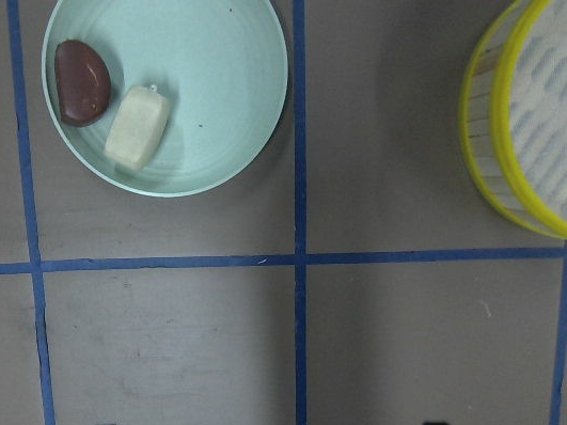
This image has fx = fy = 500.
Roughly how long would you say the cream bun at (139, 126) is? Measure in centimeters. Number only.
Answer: 7.1
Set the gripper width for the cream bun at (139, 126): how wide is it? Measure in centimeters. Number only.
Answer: 3.9
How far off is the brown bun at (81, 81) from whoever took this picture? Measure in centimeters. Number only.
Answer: 38.7
